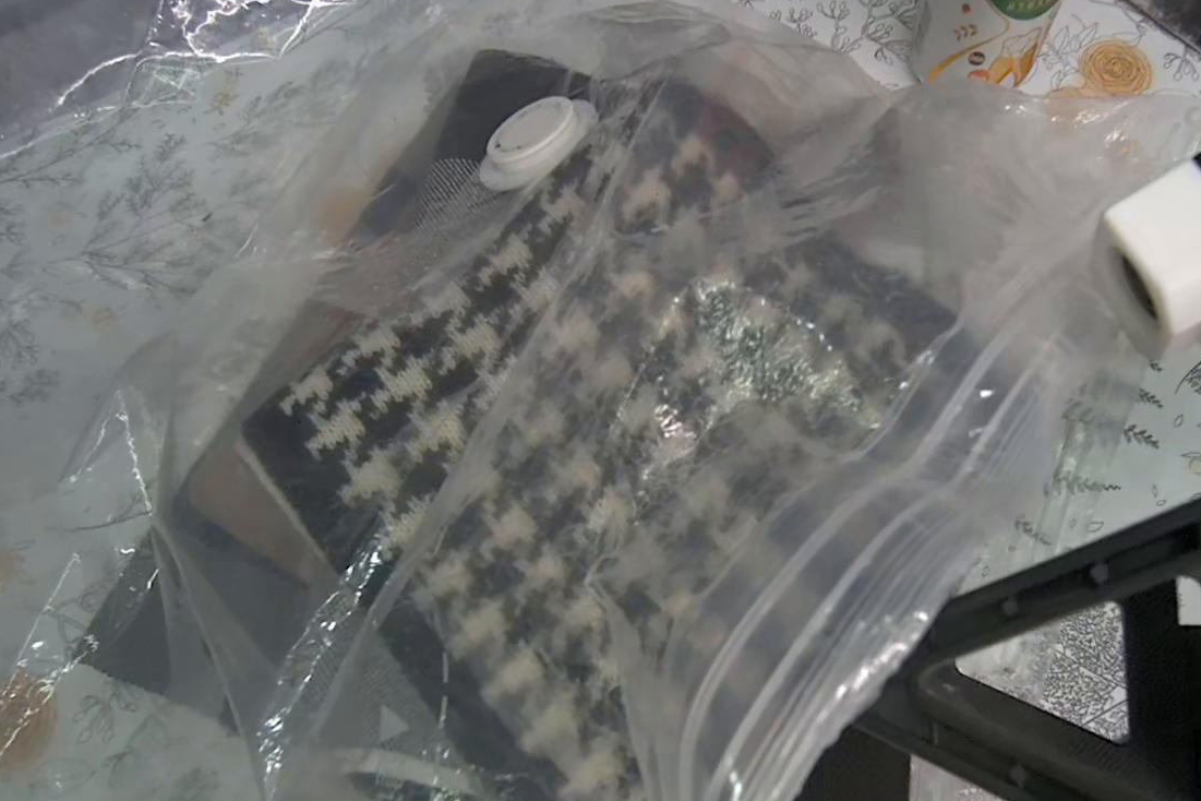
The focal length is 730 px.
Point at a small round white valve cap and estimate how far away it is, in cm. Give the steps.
Location: (537, 138)
Endpoints: (482, 180), (583, 102)
Size in the image = sqrt((583 - 482)^2 + (180 - 102)^2) = 128 px
Actual size: about 5.0 cm
Depth = focal length * actual size / size in the image = 730 * 5.0 / 128 = 28.5 cm
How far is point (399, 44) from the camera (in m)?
0.419
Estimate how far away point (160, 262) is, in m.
0.377
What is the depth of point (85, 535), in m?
0.335
